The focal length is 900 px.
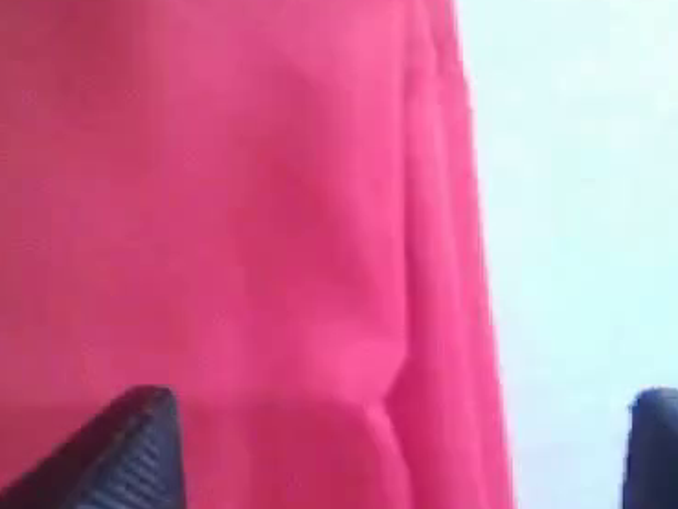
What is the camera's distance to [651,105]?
189 millimetres

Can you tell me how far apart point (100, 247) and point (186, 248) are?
0.63 inches

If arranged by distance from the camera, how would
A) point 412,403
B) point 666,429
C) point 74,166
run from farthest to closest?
point 412,403 → point 74,166 → point 666,429

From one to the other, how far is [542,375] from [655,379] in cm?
2.8

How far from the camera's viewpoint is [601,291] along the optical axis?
20.0 centimetres

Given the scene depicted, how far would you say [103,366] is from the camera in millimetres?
184

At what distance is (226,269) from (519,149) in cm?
6.5

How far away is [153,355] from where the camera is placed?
18.6cm

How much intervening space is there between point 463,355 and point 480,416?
1.6 centimetres

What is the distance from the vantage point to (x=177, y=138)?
0.173 meters

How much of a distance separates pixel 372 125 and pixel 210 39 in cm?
3.5

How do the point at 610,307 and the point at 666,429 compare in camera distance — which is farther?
the point at 610,307

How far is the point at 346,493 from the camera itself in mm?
199

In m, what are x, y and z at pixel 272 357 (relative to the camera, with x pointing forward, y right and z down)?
(0.191, -0.014, 0.021)

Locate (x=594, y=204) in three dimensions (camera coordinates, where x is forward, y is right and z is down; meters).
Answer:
(0.194, 0.056, -0.011)

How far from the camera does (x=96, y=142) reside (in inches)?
6.77

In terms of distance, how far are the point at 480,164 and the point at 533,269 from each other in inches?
1.07

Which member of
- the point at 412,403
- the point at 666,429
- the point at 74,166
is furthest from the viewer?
the point at 412,403

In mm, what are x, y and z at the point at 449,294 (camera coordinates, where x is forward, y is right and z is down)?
(190, 23, 9)

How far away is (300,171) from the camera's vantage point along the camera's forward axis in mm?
177

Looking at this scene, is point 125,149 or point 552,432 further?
point 552,432

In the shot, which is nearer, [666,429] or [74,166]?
[666,429]

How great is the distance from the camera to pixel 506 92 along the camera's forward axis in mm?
183
